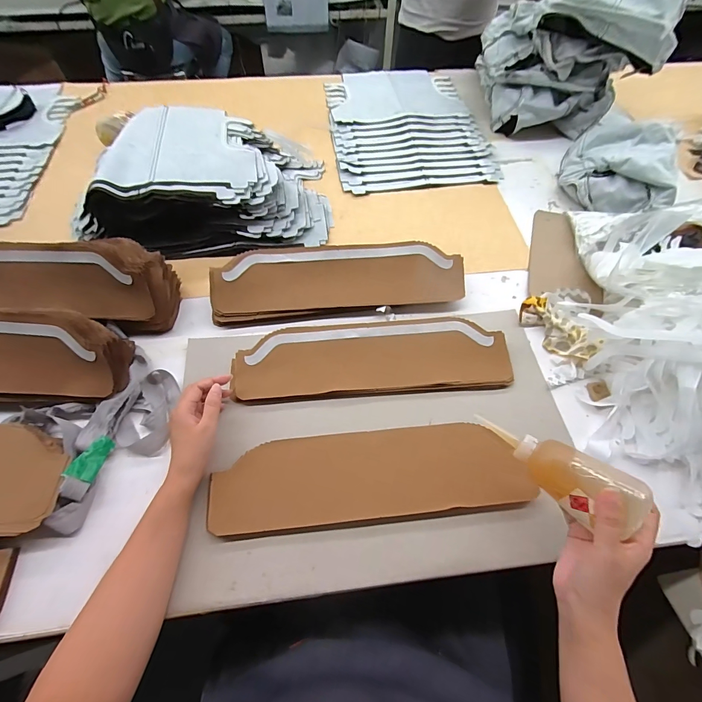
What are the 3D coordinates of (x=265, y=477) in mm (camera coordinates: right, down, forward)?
(-111, 164, 439)

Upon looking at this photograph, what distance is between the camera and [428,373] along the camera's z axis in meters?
0.510

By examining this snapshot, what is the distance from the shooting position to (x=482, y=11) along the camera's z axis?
1017mm

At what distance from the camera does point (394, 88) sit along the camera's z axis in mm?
933

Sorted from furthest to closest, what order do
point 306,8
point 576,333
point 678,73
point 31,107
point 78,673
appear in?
1. point 306,8
2. point 678,73
3. point 31,107
4. point 576,333
5. point 78,673

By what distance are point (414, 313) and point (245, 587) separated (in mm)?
451

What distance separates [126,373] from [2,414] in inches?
6.45

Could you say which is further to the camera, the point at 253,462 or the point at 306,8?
the point at 306,8

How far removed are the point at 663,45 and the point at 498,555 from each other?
3.154 feet

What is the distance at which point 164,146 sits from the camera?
25.22 inches

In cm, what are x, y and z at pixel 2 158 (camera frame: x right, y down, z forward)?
(-78.3, -43.3, 75.9)

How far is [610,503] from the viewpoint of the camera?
316 millimetres

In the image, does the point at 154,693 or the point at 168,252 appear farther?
the point at 168,252

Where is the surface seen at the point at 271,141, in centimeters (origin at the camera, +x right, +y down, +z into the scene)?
(-17.7, -46.3, 74.7)

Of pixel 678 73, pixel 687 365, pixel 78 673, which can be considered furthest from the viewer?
pixel 678 73

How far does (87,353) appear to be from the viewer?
1.456ft

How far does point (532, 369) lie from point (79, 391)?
0.660m

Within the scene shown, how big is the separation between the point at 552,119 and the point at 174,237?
34.81 inches

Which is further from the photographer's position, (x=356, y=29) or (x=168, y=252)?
(x=356, y=29)

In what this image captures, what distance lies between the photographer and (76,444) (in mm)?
444

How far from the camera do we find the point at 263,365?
0.520 metres

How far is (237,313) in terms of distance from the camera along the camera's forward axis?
0.561 metres

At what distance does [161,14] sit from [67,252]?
1.415m
